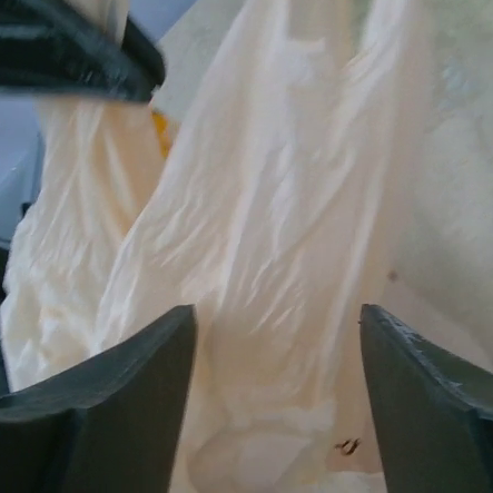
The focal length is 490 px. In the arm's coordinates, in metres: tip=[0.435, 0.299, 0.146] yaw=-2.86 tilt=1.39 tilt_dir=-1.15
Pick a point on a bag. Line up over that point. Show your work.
Bag: pixel (257, 242)
Where the gripper would land: (279, 319)
Gap right in the image: about 0.001 m
Gap up in the image: about 0.023 m
Image right, in the arm's axes = (cos(yaw), sin(yaw)) = (cos(-2.86), sin(-2.86)) = (-0.961, -0.278)
Image up, in the arm's axes = (-sin(yaw), cos(yaw)) = (0.278, -0.961)
Move = gap right * image right + gap up * image up = 0.001 * (-0.961, -0.278) + 0.023 * (0.278, -0.961) = (0.005, -0.022) m
Goal = tip + move = (0.435, 0.299) + (0.005, -0.022) = (0.440, 0.277) m
Distance to move = sqrt(0.005^2 + (-0.022)^2) = 0.023 m
Already lined up (within 0.02 m)? 0.023 >= 0.02, so no
